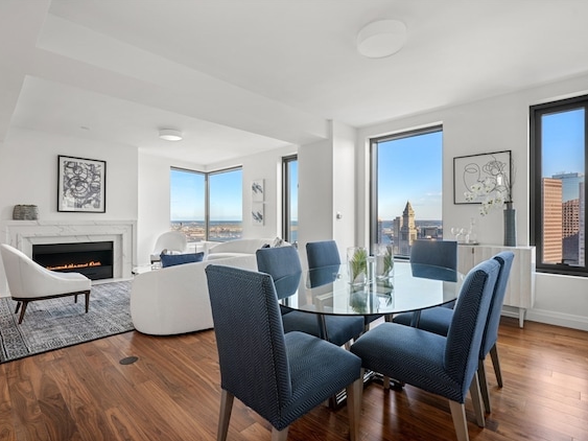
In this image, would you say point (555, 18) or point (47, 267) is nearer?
point (555, 18)

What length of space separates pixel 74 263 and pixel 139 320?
10.9 ft

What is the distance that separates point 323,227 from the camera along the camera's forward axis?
4.66 m

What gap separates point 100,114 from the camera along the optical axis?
426 cm

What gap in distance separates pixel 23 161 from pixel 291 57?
15.5ft

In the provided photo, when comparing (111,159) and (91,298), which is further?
(111,159)

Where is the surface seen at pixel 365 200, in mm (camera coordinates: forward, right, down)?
(4924, 1094, -314)

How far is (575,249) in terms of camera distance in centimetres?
341

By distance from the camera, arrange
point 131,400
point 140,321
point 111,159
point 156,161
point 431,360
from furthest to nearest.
1. point 156,161
2. point 111,159
3. point 140,321
4. point 131,400
5. point 431,360

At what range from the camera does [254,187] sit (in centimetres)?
675

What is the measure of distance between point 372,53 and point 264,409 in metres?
2.59

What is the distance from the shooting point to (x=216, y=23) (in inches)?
89.6

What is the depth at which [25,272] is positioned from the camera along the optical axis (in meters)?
3.27

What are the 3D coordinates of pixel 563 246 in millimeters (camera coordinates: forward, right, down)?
(3476, 2891, 275)

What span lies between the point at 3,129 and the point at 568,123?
6673 mm

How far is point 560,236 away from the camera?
3.49 metres

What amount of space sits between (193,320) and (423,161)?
3.68 meters

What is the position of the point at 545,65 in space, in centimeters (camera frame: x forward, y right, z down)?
(302, 235, -145)

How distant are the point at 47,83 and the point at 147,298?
2497 mm

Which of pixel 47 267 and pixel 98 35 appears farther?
pixel 47 267

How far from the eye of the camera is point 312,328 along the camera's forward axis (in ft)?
6.87

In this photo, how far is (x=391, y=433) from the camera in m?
1.71

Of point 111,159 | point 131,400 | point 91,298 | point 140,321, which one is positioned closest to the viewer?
point 131,400
